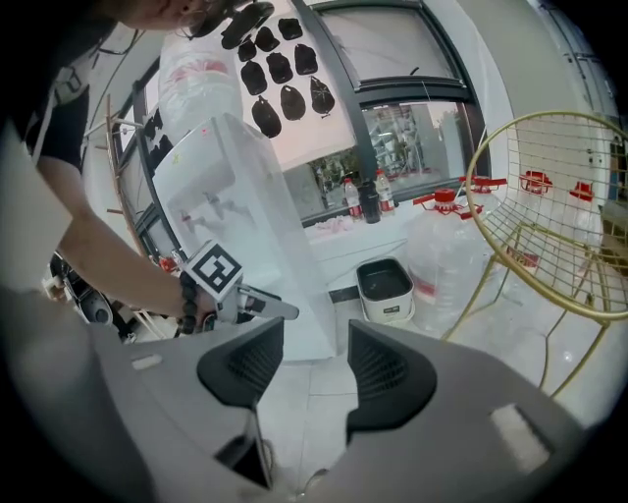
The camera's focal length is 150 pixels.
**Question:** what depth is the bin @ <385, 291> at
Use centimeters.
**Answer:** 58.5 centimeters

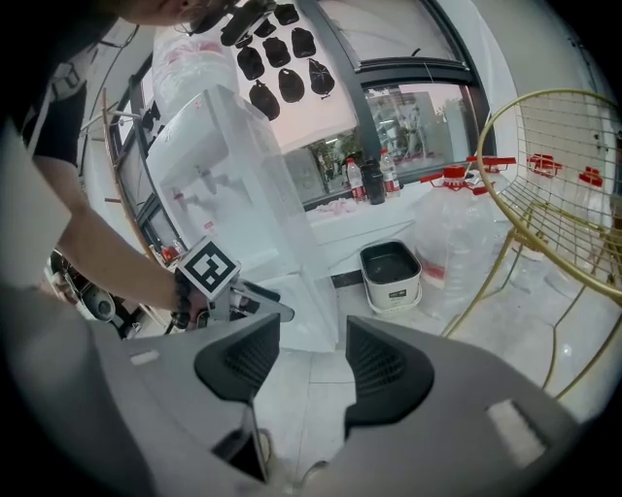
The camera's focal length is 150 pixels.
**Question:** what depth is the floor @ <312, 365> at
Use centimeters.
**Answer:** 48.4 centimeters

